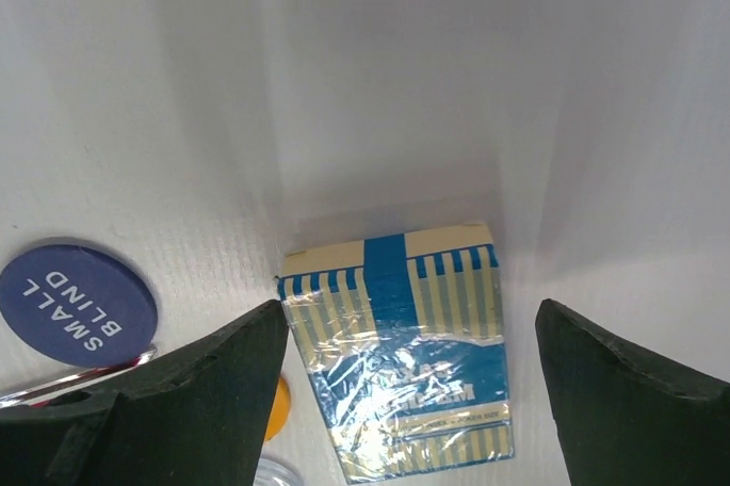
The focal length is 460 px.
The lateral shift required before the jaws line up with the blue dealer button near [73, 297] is 0.111 metres left.
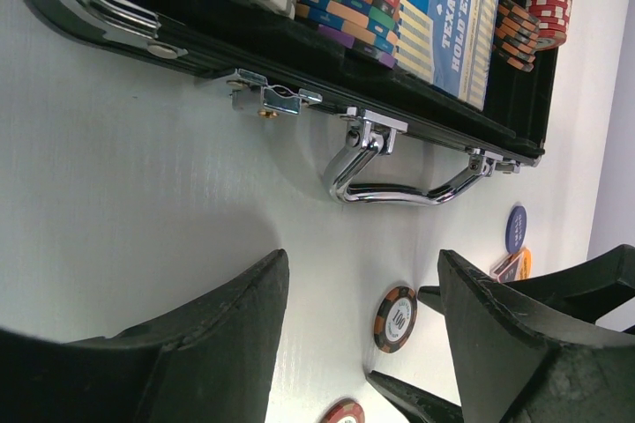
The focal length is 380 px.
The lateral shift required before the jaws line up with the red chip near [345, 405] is 0.010 metres left.
